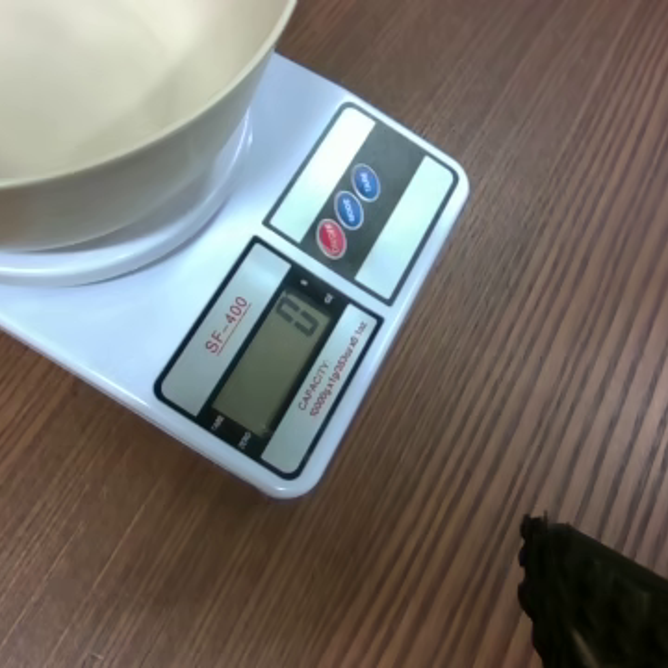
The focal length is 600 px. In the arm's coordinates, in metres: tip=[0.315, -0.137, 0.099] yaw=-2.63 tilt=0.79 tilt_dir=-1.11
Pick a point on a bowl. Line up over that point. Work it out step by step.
Bowl: at (32, 130)
Spot straight below the gripper: (232, 548)
Error right in the image ~ -0.072 m
Error up in the image ~ 0.132 m
Image right, in the arm's axes = (cos(yaw), sin(yaw)) = (cos(-2.63), sin(-2.63)) = (-0.872, -0.490)
Image up, in the arm's axes = (-sin(yaw), cos(yaw)) = (0.490, -0.872)
Move = error right * image right + error up * image up = -0.072 * (-0.872, -0.490) + 0.132 * (0.490, -0.872) = (0.127, -0.080) m
Target = tip + move = (0.315, -0.137) + (0.127, -0.080) = (0.442, -0.217) m
Length of the move = sqrt(0.127**2 + (-0.080)**2) = 0.150 m
Already lined up (within 0.02 m)? 0.150 >= 0.02, so no
